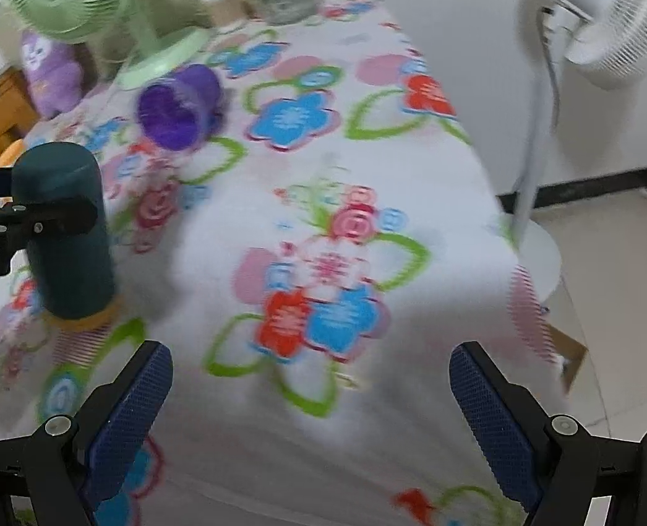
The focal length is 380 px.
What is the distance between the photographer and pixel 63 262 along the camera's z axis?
0.176m

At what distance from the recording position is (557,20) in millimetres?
415

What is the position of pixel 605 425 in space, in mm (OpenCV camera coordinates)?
(645, 380, 637)

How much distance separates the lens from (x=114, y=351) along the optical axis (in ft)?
0.694

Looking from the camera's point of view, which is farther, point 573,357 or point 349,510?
point 573,357

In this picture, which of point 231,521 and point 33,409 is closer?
point 231,521

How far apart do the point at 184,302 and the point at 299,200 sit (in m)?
0.097

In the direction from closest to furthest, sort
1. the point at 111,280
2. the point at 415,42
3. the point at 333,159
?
the point at 111,280
the point at 333,159
the point at 415,42

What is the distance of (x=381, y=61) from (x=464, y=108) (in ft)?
1.622

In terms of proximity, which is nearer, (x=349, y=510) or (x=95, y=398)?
(x=95, y=398)

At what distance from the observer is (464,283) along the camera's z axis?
0.181 metres

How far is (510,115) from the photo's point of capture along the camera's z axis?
29.17 inches

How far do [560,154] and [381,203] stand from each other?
35.52 inches

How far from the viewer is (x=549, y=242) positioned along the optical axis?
91.3 cm

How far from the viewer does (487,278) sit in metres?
0.178

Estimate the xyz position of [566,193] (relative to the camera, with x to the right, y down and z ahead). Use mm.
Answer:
(732, -197, 961)

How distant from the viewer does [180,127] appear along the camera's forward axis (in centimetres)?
32.8

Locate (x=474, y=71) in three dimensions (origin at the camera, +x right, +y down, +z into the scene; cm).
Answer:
(31.0, -38.1, 65.7)

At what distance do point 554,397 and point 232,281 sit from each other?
0.181m

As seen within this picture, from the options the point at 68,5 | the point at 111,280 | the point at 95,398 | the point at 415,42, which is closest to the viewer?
the point at 95,398

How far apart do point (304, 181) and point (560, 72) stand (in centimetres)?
53.9

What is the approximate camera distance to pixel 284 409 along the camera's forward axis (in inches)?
6.61

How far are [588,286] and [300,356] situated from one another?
3.176 feet
